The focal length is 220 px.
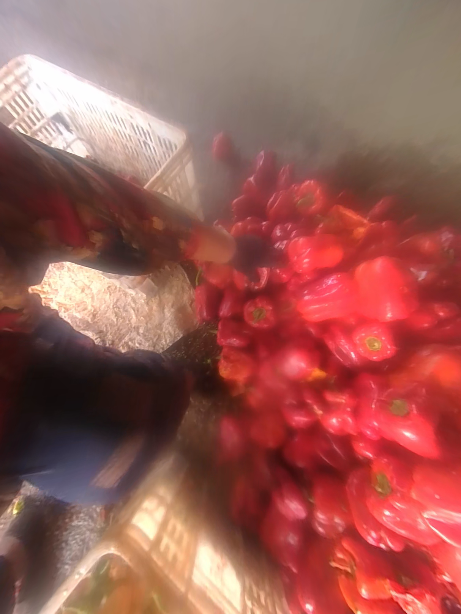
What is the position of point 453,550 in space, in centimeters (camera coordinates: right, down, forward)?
(31.2, 33.9, 30.5)

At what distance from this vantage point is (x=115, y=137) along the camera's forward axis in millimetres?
583

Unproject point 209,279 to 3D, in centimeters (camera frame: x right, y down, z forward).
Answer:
(-5.7, -7.4, 57.9)

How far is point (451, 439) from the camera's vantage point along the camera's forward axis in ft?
1.094

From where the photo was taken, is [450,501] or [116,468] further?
[450,501]

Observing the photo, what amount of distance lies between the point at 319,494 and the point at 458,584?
0.608 ft

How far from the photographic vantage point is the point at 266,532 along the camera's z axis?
437 millimetres

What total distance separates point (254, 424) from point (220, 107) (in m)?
1.509

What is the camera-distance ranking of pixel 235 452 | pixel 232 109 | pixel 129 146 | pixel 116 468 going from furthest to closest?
1. pixel 232 109
2. pixel 129 146
3. pixel 235 452
4. pixel 116 468

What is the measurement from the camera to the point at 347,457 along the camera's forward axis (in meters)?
0.436

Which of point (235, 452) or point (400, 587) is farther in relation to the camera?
point (235, 452)

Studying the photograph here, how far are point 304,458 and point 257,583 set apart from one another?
209 millimetres

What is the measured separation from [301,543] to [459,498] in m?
0.301

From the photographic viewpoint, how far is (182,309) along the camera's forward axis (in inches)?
25.25

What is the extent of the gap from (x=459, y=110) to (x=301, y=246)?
67.17 inches

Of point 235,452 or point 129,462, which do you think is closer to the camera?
point 129,462

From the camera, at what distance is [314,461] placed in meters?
0.442

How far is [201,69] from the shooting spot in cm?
104.9

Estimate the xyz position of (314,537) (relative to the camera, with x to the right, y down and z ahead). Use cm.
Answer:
(16.0, 44.2, 41.8)

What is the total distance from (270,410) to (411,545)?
29.0 centimetres

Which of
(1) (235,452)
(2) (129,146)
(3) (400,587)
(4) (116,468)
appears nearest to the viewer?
(4) (116,468)

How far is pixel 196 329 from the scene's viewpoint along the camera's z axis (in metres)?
0.630

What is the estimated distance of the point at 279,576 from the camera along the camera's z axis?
1.343ft
